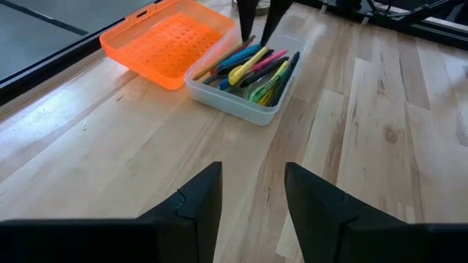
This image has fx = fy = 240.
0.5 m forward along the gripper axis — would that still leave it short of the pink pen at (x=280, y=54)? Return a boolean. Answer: false
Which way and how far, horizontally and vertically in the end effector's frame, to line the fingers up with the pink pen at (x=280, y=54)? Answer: Shift 2.6 in right and 1.7 in up.
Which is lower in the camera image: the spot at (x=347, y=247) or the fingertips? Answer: In the camera image, the spot at (x=347, y=247) appears lower than the fingertips.
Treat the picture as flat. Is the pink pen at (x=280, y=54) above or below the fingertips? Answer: In the picture, the pink pen at (x=280, y=54) is above the fingertips.
